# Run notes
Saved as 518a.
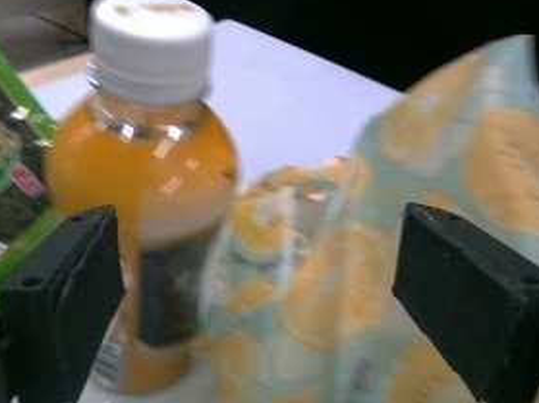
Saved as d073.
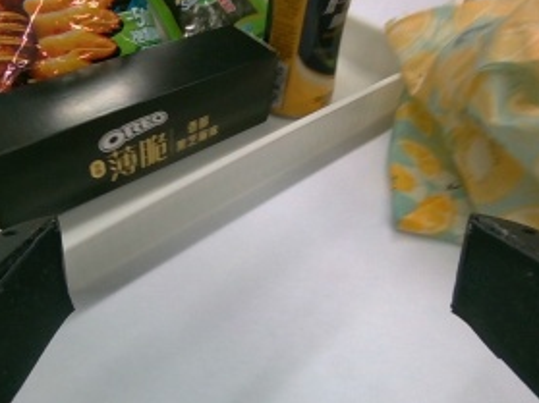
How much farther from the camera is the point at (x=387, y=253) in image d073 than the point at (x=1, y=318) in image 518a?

18 cm.

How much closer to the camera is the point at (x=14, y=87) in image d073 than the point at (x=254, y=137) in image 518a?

16 cm.

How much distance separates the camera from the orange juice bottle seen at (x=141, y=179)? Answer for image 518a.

Roughly 12 cm.

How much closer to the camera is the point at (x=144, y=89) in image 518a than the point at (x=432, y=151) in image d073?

18 cm.

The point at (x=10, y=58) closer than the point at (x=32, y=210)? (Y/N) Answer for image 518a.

N.

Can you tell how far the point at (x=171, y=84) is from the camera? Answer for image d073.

Roughly 23 cm.

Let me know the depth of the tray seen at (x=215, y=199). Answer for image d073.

Roughly 23 cm.

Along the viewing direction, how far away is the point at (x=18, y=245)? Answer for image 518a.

Roughly 21 cm.

